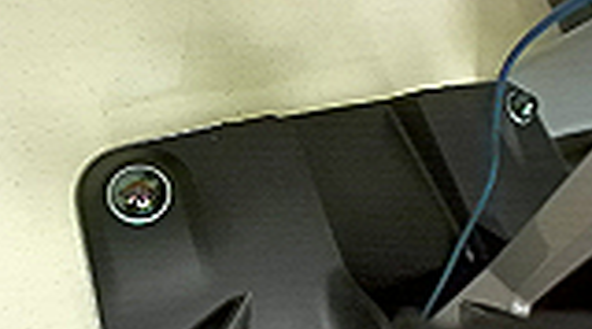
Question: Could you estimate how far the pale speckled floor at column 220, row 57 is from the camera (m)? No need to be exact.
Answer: 0.69m

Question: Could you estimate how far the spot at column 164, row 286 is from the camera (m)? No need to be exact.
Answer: 0.30m

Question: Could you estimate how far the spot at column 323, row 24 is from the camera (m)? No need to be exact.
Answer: 0.80m

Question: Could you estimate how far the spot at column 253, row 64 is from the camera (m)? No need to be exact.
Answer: 0.71m

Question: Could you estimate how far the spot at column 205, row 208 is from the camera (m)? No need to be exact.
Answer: 0.33m

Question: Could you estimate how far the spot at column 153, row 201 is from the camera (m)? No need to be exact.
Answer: 0.31m

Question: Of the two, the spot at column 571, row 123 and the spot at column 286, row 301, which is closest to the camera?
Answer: the spot at column 286, row 301

